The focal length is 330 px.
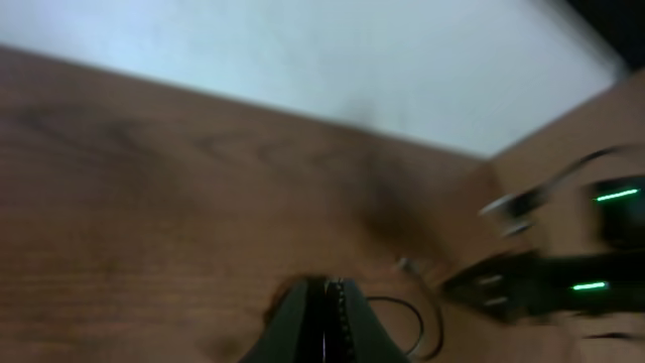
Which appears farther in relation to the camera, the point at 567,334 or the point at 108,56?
the point at 567,334

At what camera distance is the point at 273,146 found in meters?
0.56

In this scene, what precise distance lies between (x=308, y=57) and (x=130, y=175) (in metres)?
0.30

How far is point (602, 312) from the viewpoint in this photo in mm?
302

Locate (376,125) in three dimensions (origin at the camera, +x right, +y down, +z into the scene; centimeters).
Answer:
(11.5, -12.6, 73.0)

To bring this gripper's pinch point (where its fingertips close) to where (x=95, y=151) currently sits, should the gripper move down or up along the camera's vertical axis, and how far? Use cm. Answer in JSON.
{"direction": "up", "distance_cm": 7.0}

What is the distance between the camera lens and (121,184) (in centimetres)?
39.3

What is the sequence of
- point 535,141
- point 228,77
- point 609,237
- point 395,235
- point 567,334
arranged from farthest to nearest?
1. point 535,141
2. point 567,334
3. point 395,235
4. point 228,77
5. point 609,237

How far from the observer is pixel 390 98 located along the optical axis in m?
0.66

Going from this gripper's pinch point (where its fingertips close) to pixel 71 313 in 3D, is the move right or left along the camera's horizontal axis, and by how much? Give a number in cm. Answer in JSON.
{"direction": "left", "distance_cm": 24.4}

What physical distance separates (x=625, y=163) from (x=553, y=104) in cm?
21.1

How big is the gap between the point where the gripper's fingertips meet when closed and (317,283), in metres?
0.41

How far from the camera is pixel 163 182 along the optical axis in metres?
0.42

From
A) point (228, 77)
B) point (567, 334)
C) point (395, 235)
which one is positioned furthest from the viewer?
point (567, 334)

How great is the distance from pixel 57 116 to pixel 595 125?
43.33 inches

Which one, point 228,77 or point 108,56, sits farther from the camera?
point 228,77

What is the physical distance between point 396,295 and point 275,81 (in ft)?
1.36

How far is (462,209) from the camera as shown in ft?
2.67

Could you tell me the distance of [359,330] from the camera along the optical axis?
0.210 ft

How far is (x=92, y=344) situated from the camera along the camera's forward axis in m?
0.31

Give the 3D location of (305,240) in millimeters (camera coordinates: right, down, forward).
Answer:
(-29, 90, 508)

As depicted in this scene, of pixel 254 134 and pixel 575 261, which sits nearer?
pixel 575 261

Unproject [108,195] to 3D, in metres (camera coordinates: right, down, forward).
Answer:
(-0.253, 0.015, 0.379)

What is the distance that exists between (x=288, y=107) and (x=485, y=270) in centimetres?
42.4

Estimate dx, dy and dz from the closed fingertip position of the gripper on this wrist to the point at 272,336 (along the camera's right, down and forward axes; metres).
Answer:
(-0.009, -0.004, -0.033)

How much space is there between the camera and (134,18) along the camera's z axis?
39.0 centimetres

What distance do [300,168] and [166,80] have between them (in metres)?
0.25
